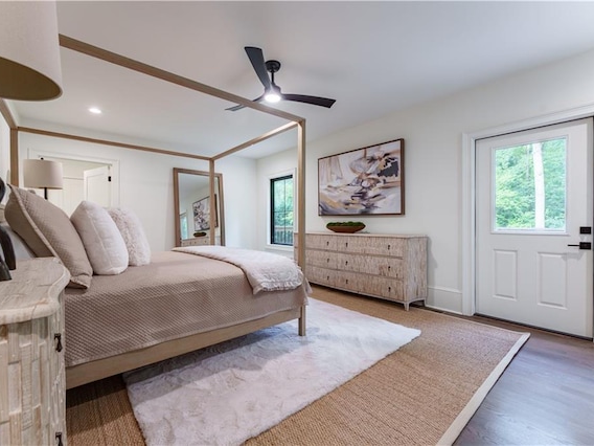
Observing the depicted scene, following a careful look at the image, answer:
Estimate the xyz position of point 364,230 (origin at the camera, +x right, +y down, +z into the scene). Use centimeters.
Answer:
(98, 11, 414)

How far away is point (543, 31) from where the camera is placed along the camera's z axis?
7.06 ft

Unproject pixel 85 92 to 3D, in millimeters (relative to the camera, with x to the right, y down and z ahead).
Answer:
(-2239, -1373, 2855)

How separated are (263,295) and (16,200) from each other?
4.89 feet

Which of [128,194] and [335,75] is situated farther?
[128,194]

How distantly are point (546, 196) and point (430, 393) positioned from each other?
2.24m

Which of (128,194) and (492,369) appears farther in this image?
(128,194)

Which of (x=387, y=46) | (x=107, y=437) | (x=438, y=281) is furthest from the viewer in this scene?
(x=438, y=281)

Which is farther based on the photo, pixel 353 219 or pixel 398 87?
pixel 353 219

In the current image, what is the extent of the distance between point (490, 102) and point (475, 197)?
981 millimetres

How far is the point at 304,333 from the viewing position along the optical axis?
2425 millimetres

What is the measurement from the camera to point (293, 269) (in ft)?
7.54

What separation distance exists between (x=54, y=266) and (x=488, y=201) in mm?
3560

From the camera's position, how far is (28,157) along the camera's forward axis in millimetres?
3485

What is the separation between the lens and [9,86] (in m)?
0.90

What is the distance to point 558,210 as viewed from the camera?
2647 millimetres

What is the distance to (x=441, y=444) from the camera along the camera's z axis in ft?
4.27

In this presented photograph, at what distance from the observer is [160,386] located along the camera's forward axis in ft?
5.41

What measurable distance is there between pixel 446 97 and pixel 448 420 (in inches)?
125

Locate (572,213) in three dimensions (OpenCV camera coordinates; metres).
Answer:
(2.42, -0.09, 2.56)

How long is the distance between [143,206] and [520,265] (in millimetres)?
5016

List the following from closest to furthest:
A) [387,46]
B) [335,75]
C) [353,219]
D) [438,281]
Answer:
[387,46] → [335,75] → [438,281] → [353,219]

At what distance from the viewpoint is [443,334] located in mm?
2561
